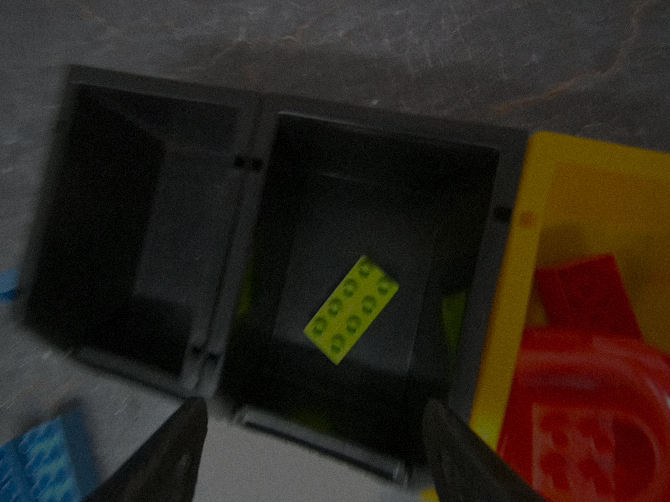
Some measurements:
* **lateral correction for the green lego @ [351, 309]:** right
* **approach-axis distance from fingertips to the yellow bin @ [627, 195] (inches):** 2.4
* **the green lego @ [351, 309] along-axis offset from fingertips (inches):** 3.5
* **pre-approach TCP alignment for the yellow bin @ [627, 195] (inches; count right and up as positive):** (+5.6, +2.0)
